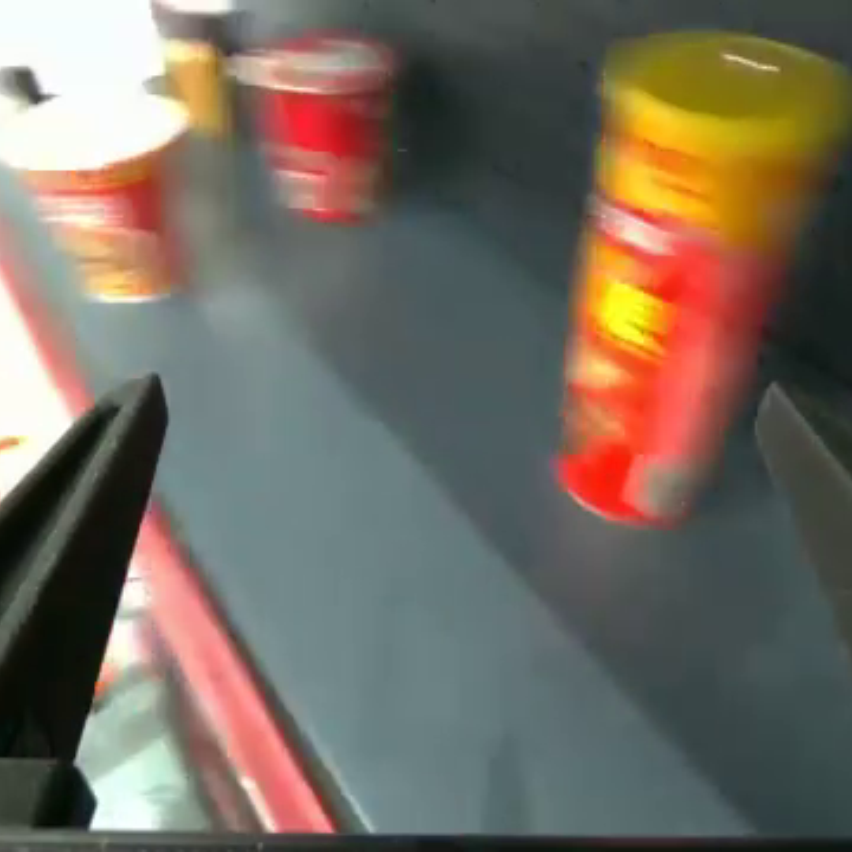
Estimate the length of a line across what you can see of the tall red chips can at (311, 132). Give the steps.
Actual size ~ 9.1 cm
Endpoints: (267, 149), (388, 104)
Size in pixels = sqrt((388 - 267)**2 + (149 - 104)**2) = 129 px
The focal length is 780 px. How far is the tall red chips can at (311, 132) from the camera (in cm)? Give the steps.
Depth = focal length * actual size / size in pixels = 780 * 9.1 / 129 = 55.0 cm
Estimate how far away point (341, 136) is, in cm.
52.9
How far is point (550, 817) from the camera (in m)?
0.298
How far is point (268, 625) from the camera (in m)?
0.350
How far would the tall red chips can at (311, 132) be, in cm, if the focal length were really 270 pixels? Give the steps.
Depth = focal length * actual size / size in pixels = 270 * 9.1 / 129 = 19.0 cm
